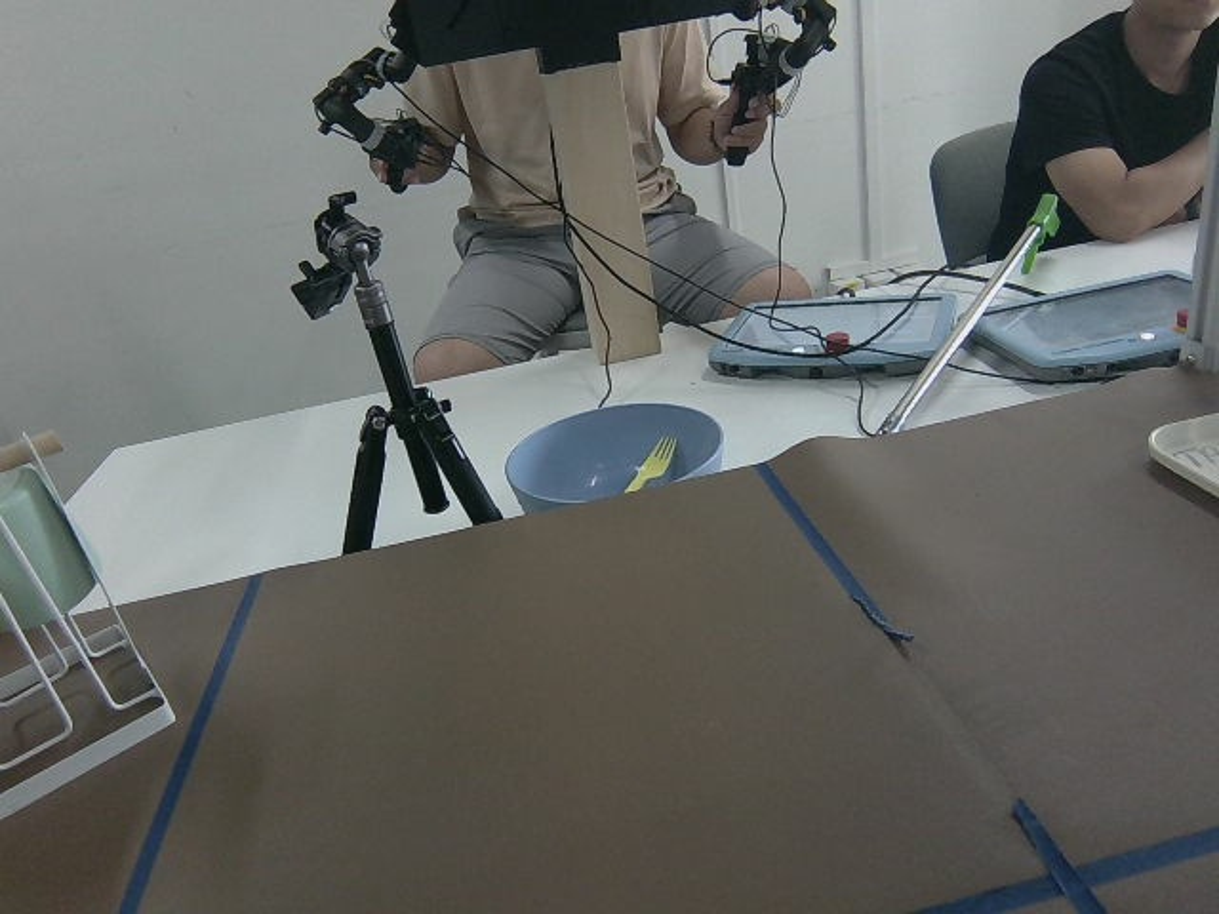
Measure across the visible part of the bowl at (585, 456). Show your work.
Physical size ≈ 19.7 cm
Edge pixels: (506, 476), (718, 426)
Apparent size = √((718 - 506)² + (476 - 426)²) = 218 px
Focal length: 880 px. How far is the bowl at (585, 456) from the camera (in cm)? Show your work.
Distance = focal length · physical size / apparent size = 880 · 19.7 / 218 = 79.5 cm
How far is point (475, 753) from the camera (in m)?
0.468
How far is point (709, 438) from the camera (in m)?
0.808
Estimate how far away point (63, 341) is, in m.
2.366
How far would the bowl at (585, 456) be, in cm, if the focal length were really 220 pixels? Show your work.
Distance = focal length · physical size / apparent size = 220 · 19.7 / 218 = 19.9 cm
